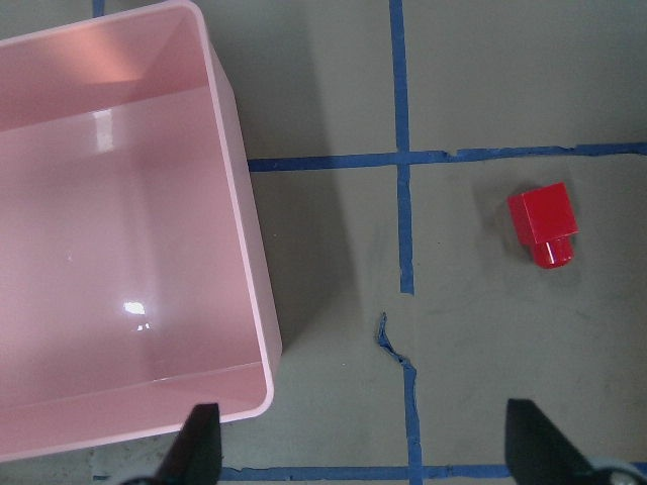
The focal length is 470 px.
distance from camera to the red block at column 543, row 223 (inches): 12.8
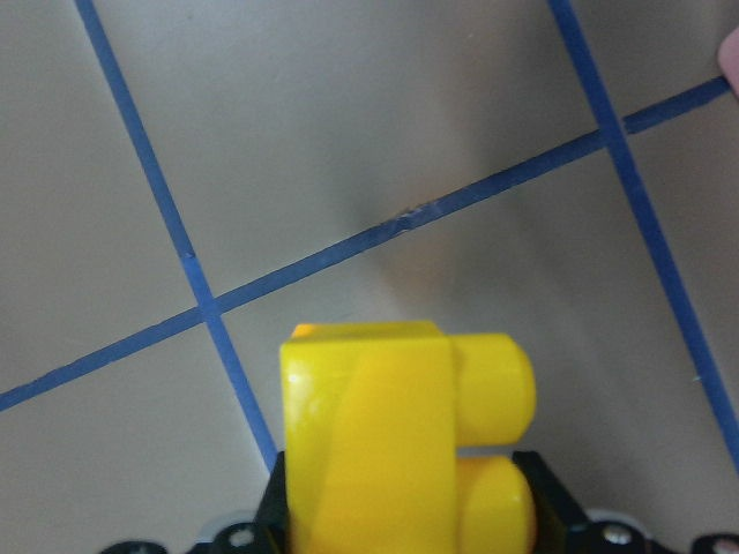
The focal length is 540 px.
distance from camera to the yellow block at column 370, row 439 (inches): 4.7
